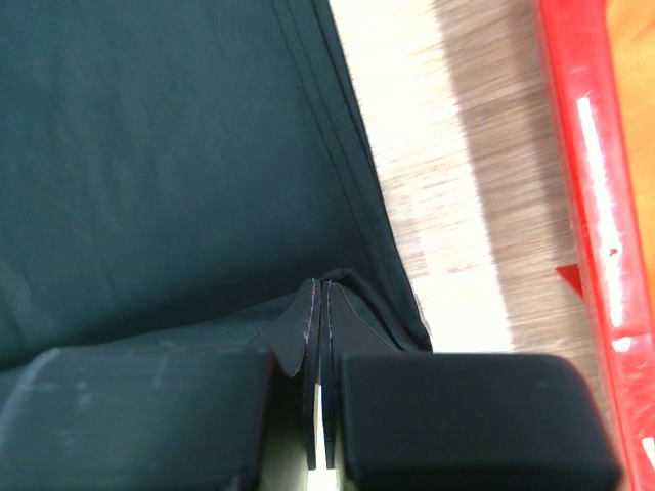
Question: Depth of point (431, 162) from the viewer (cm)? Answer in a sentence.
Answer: Point (431, 162) appears at a camera distance of 19.2 centimeters.

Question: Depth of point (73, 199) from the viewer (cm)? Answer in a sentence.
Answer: Point (73, 199) appears at a camera distance of 24.3 centimeters.

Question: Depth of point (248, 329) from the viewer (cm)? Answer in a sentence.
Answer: Point (248, 329) appears at a camera distance of 22.8 centimeters.

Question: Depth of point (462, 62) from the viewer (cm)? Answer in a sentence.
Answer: Point (462, 62) appears at a camera distance of 17.8 centimeters.

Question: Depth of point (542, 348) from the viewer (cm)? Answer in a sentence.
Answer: Point (542, 348) appears at a camera distance of 20.0 centimeters.

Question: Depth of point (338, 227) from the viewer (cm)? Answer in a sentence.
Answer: Point (338, 227) appears at a camera distance of 21.2 centimeters.

